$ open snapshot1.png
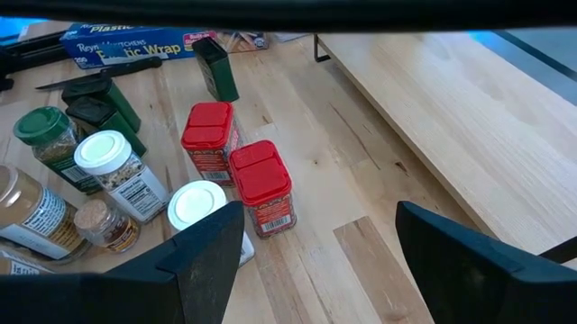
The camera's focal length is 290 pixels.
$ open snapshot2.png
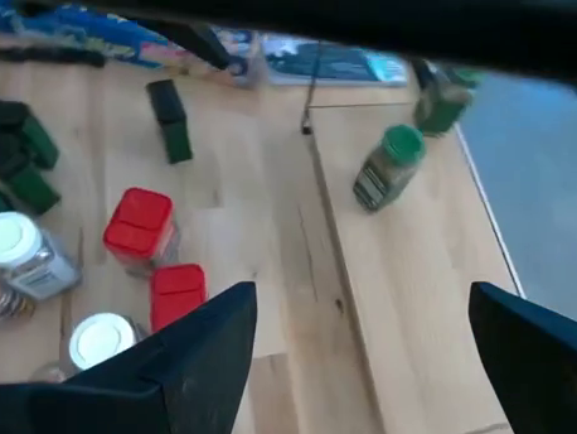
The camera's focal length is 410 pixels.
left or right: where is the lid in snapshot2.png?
left
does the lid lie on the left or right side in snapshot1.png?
left
